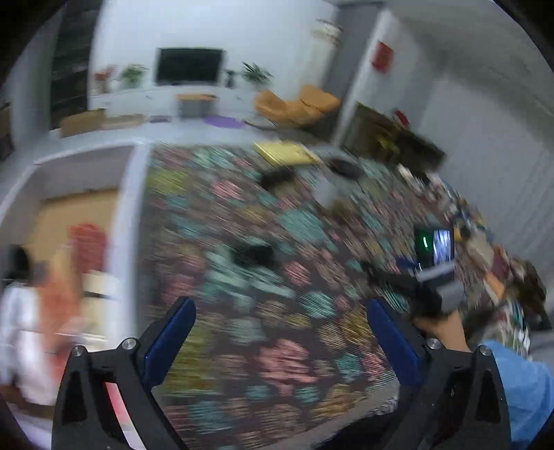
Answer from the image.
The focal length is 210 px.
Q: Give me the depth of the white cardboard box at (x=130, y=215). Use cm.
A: I'd say 21.2 centimeters.
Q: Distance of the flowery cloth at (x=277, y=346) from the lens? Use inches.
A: Somewhere near 9.8 inches.
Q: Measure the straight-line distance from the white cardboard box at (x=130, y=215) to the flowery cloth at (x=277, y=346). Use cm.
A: About 24.7 centimeters apart.
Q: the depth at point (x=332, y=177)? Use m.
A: Approximately 0.432 meters.
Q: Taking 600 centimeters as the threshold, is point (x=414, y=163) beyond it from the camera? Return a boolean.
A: False
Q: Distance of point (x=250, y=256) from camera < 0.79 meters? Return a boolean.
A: True
